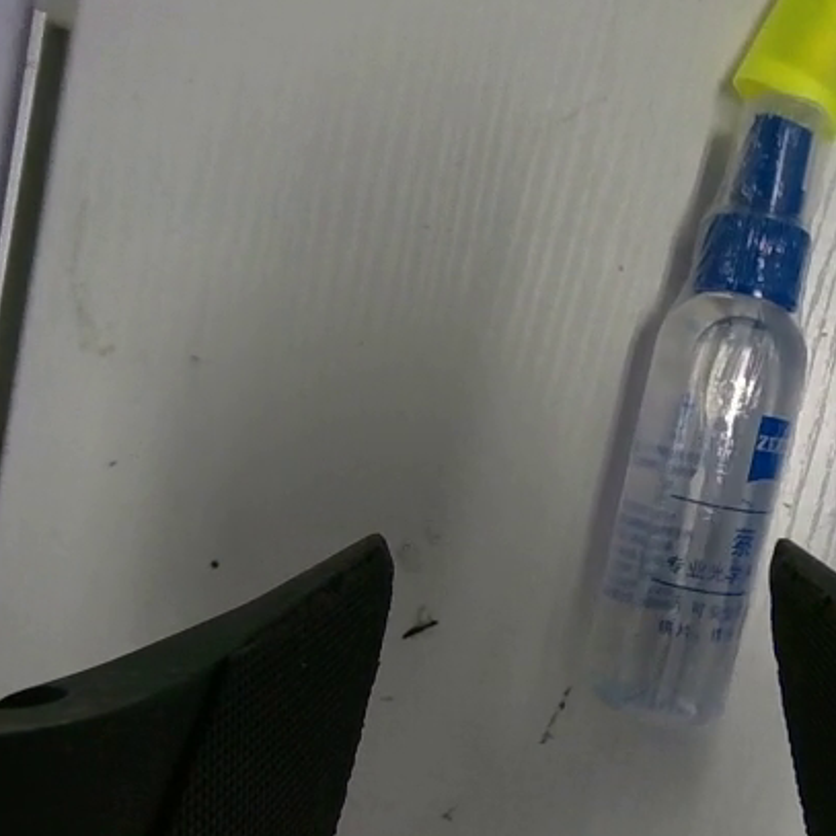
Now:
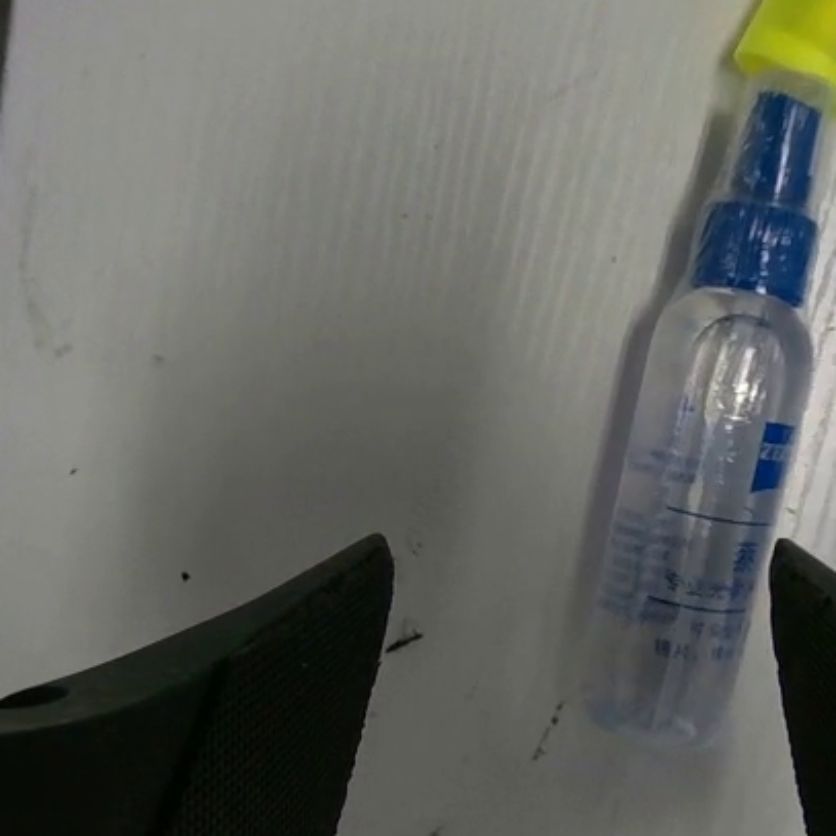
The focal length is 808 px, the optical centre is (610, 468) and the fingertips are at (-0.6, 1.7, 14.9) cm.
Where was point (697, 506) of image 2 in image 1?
[698, 494]
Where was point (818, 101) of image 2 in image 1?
[810, 122]
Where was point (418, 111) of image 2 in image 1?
[440, 132]
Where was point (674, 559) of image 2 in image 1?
[676, 548]
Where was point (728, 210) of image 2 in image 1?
[727, 221]
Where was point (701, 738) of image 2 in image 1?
[702, 718]
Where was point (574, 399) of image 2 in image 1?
[582, 398]
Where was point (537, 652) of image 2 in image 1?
[545, 639]
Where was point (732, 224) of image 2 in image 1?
[730, 234]
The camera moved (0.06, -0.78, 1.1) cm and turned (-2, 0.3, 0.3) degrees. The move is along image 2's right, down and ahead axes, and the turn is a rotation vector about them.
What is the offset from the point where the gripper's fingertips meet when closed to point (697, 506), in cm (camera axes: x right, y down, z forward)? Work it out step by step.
In image 1: (698, 494)
Lens distortion: small
Without the rotation = (698, 494) rotated by (2, -0.3, -0.3) degrees = (694, 465)
Disparity in y = 465 − 506 = -41 px
Pixels from centre = 465 − 468 = -3 px
Depth = (focal length × move down − pixels from centre × move ahead) ÷ disparity = (808 × (-0.78) − (-3) × 1.1) ÷ (-41) = (-630.24 − (-3.3)) ÷ (-41) = -626.94 ÷ (-41) = 15.3 cm
Right of the camera = (x − centre x) × depth ÷ focal length = (697 − 610) × 15.3 ÷ 808 = 1.6 cm
Down from the camera = (y − centre y) × depth ÷ focal length = (506 − 468) × 15.3 ÷ 808 = 0.7 cm
From the fingertips = (right, down, depth) − fingertips = (1.6, 0.7, 15.3) − (-0.6, 1.7, 14.9) = (2.2, -1.0, 0.4) cm
If I closed now, would that point be between the fingertips? maybe
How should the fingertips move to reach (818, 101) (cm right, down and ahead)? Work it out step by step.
In image 1: (810, 122)
Lens distortion: small, but the point shifts too little to triangulate reliably
Estimated depth ≈ 15.5 cm
Right of the camera = (x − centre x) × depth ÷ focal length = (818 − 610) × 15.5 ÷ 808 = 4.0 cm
Down from the camera = (y − centre y) × depth ÷ focal length = (101 − 468) × 15.5 ÷ 808 = -7.0 cm
From the fingertips = (right, down, depth) − fingertips = (4.0, -7.0, 15.5) − (-0.6, 1.7, 14.9) = (4.6, -8.7, 0.6) cm
If I closed now, would that point be between the fingertips? no
